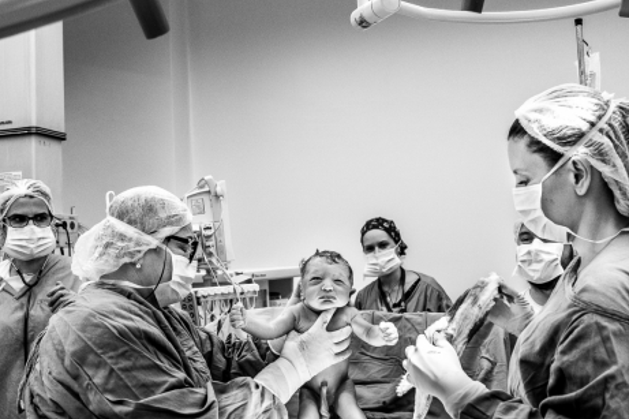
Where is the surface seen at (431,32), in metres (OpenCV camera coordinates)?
(0.86, -1.30, 5.00)

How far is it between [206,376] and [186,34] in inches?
163

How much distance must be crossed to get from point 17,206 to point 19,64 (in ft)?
3.95

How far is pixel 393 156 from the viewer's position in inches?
198

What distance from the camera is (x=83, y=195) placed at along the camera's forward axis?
5.51m

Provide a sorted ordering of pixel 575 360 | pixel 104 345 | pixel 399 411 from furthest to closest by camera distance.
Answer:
pixel 399 411, pixel 104 345, pixel 575 360

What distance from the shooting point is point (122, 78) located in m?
5.60

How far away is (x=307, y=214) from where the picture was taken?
5.24 metres

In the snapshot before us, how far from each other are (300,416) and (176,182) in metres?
3.23

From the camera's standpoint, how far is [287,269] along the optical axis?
4.65m

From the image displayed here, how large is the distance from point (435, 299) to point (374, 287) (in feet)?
1.28

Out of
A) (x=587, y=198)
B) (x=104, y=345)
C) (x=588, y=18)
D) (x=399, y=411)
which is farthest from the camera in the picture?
(x=588, y=18)

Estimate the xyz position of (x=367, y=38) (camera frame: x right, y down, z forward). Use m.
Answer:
(0.40, -1.29, 5.15)

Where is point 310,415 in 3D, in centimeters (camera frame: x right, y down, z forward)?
(-1, 77, 257)

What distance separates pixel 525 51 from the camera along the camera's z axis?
4759mm

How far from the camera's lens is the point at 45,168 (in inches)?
154

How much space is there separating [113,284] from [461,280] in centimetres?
331

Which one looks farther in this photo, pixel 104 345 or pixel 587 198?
pixel 104 345

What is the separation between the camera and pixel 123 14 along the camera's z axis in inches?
224

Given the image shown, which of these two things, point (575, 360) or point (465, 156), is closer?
point (575, 360)

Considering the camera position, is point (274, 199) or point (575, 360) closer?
point (575, 360)

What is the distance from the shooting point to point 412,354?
1.53 metres

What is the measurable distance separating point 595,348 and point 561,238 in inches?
23.4
